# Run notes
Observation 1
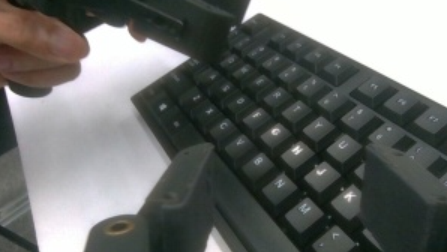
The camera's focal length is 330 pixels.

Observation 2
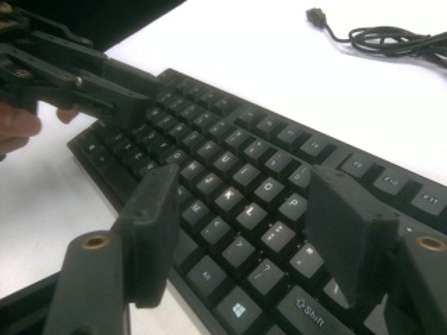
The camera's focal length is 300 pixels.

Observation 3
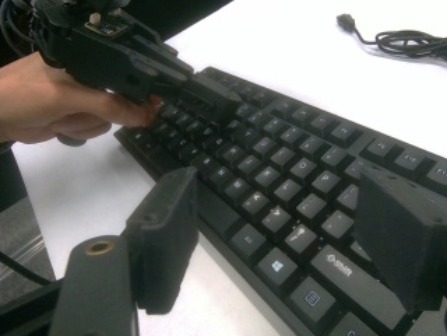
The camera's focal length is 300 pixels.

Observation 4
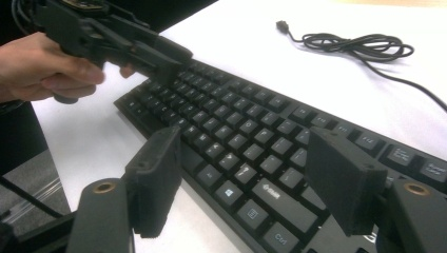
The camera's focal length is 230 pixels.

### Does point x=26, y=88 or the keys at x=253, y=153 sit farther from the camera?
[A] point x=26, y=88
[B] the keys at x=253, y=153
[A] point x=26, y=88

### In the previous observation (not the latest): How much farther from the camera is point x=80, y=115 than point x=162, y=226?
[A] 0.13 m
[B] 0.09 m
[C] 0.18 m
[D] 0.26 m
[C] 0.18 m

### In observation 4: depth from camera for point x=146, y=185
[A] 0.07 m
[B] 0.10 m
[A] 0.07 m

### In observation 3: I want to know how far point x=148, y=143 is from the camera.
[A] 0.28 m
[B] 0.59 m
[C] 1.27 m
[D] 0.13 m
[A] 0.28 m

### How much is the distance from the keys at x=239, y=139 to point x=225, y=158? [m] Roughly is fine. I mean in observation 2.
0.02 m.

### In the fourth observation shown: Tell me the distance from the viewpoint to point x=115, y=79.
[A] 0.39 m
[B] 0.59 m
[A] 0.39 m

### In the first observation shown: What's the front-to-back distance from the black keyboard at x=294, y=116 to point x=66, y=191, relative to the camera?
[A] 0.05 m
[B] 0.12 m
[A] 0.05 m

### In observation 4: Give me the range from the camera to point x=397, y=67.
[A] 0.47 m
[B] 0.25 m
[B] 0.25 m

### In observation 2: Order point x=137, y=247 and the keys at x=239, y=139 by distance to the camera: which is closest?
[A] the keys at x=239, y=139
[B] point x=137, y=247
[B] point x=137, y=247

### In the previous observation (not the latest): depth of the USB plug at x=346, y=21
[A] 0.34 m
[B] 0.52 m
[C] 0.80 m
[A] 0.34 m

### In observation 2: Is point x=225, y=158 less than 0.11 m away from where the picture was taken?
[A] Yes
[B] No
[B] No

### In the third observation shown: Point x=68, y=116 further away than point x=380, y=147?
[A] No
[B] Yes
[B] Yes

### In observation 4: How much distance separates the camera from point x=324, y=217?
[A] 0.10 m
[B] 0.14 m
[B] 0.14 m

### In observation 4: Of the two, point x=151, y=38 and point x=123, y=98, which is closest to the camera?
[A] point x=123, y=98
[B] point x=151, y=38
[B] point x=151, y=38

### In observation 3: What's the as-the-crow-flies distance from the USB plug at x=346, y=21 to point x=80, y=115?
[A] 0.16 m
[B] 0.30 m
[B] 0.30 m

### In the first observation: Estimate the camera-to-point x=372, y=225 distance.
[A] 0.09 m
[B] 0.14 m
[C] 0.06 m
[A] 0.09 m

